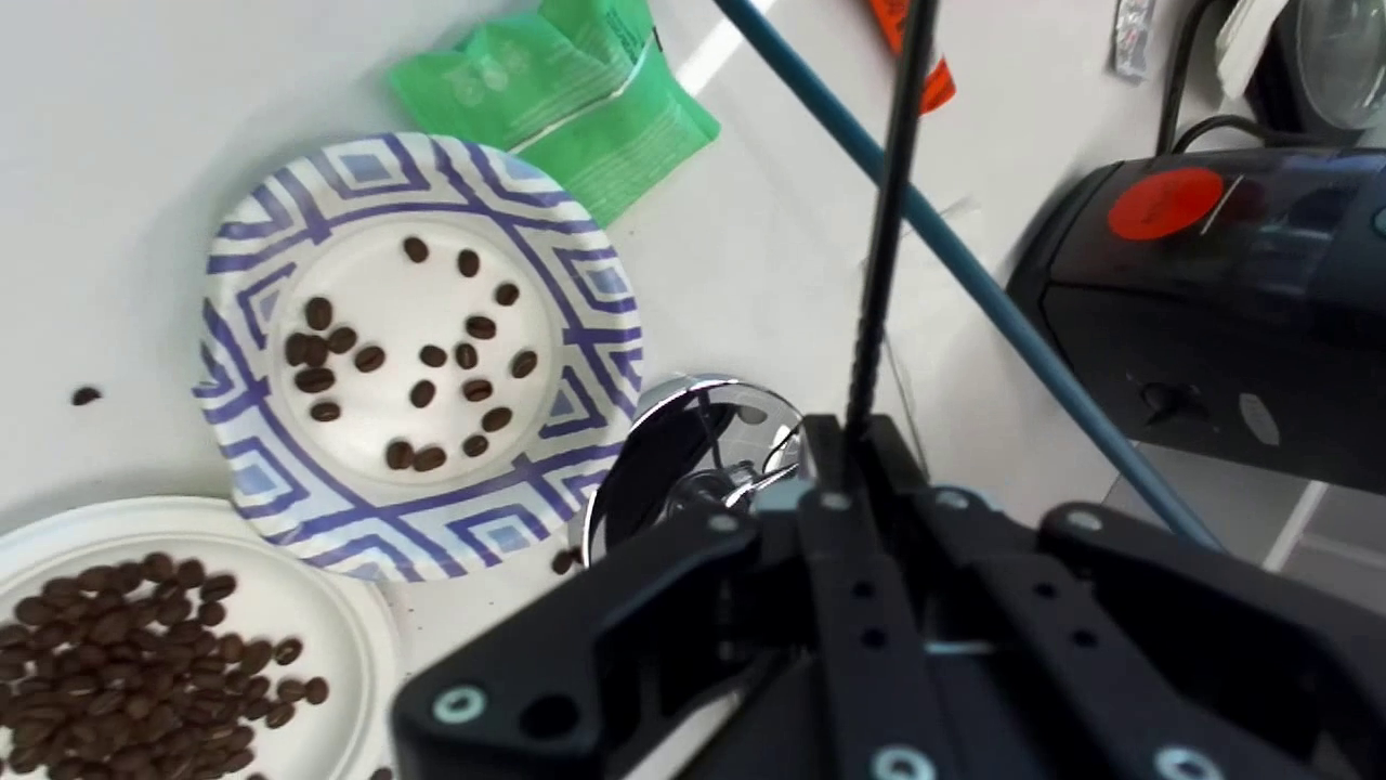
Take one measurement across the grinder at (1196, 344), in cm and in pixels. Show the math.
True span ≈ 15.9 cm
Endpoints: (1196, 152), (1196, 453)
Span in pixels = 453 − 152 = 301 px
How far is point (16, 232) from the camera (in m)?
0.231
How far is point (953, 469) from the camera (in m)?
0.453
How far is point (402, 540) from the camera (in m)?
0.276
